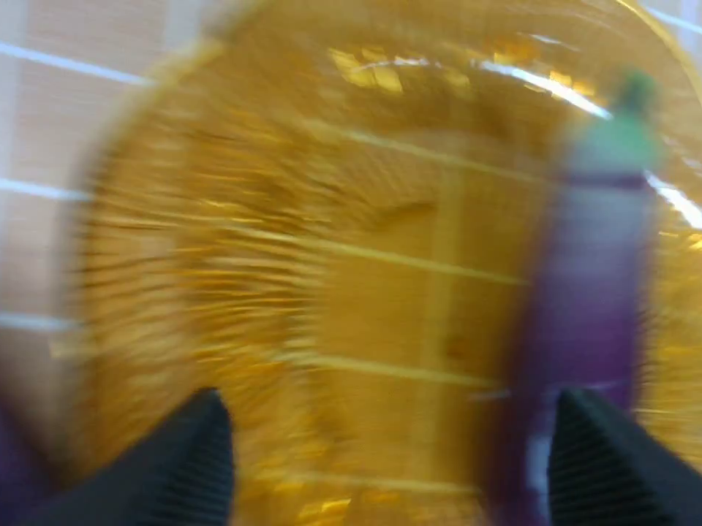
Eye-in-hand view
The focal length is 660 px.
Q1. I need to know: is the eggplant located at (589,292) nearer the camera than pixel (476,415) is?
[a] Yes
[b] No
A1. [a]

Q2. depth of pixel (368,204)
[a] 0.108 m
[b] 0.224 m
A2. [b]

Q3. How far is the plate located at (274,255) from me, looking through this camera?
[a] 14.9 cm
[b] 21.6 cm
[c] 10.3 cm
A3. [b]

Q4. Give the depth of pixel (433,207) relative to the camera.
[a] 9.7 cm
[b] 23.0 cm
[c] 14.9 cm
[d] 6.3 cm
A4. [b]

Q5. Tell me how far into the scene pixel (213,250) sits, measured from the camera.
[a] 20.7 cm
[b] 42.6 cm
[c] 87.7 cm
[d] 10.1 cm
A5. [a]

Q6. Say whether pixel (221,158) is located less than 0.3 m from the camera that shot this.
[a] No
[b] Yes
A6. [b]

